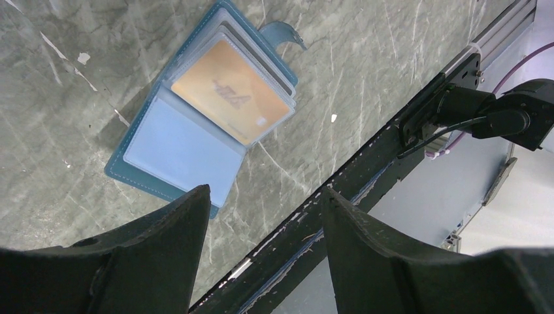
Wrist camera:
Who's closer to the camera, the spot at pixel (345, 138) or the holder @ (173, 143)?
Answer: The holder @ (173, 143)
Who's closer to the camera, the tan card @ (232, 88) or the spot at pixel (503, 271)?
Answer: The spot at pixel (503, 271)
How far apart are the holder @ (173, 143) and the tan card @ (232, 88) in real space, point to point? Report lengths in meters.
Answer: 0.061 m
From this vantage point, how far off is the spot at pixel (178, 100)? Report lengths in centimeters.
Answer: 21.3 cm
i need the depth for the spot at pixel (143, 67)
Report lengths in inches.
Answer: 8.0 in
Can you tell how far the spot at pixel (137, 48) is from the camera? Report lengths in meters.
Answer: 0.196 m
